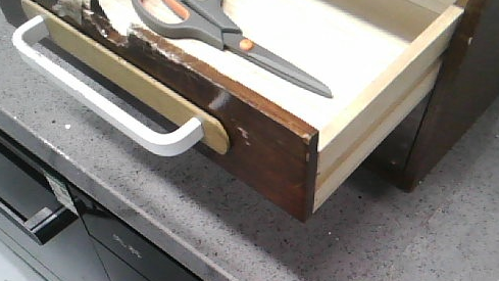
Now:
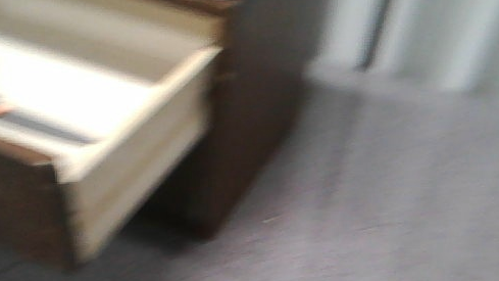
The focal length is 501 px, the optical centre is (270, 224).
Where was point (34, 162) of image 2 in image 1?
[303, 133]
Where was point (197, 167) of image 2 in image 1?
[418, 122]
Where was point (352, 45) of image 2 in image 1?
out of view
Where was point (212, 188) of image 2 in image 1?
[428, 144]
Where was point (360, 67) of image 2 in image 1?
out of view
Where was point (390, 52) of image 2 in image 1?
out of view
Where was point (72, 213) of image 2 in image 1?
[316, 175]
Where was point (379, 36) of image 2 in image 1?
out of view
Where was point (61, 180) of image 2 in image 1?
[316, 150]
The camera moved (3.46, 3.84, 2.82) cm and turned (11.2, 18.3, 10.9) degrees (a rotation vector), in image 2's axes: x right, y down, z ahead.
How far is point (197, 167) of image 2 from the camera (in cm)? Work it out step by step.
Same point in image 1: (418, 122)
Lens distortion: small
Without the rotation = (418, 122) rotated by (-11.2, -18.3, -10.9) degrees = (241, 214)
Shift in y = 214 - 167 = 47 px
Pixels from centre = 214 - 224 = -10 px
Depth = (focal length * move down - pixels from centre * move ahead) / shift = (501 * 3.84 - (-10) * 2.82) / 47 = (1923.84 - (-28.2)) / 47 = 1952.04 / 47 = 41.5 cm
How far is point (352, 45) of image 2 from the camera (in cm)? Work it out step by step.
Same point in image 1: out of view, so can't triangulate
Depth by eye: about 77.2 cm
